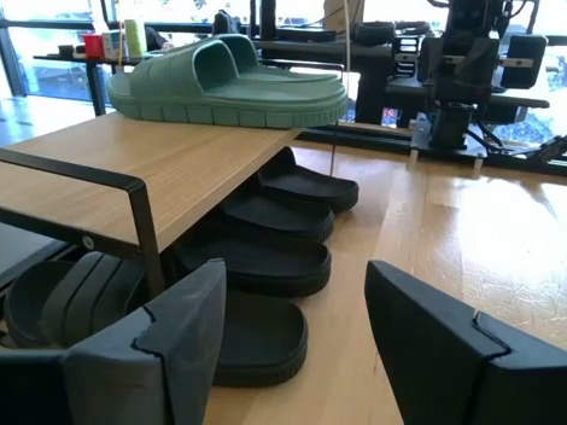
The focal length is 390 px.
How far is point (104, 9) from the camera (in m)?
3.238
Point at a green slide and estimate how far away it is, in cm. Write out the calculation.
Position in the image: (185, 87)
Opposite edges: (112, 76), (344, 90)
Apparent span = √((344 − 112)² + (90 − 76)²) = 232 px
True span ≈ 23.6 cm
Depth = focal length × true span / apparent span = 390 × 23.6 / 232 = 39.7 cm
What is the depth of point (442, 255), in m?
0.432
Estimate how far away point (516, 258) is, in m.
0.428
